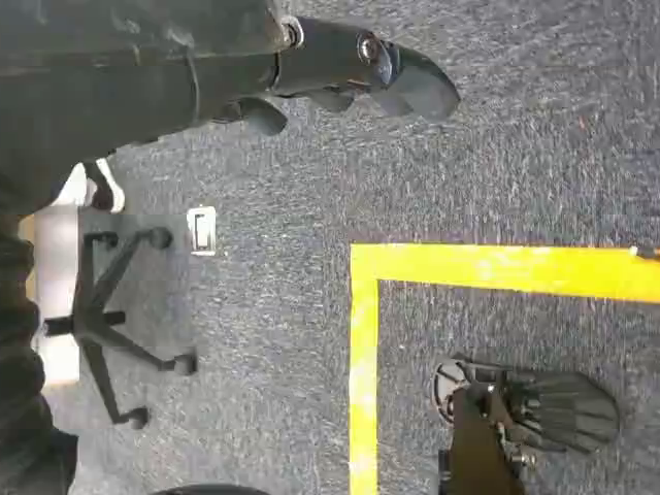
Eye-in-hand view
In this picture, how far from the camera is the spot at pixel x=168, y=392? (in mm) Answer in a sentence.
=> Measured from the camera, the spot at pixel x=168, y=392 is 1257 mm away.
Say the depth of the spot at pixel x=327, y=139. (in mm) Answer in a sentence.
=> The spot at pixel x=327, y=139 appears at a camera distance of 806 mm.
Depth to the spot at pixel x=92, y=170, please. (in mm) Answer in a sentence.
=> The distance between the lens and the spot at pixel x=92, y=170 is 1452 mm.
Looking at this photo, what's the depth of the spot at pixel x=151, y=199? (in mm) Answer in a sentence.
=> The range from the camera to the spot at pixel x=151, y=199 is 1294 mm.
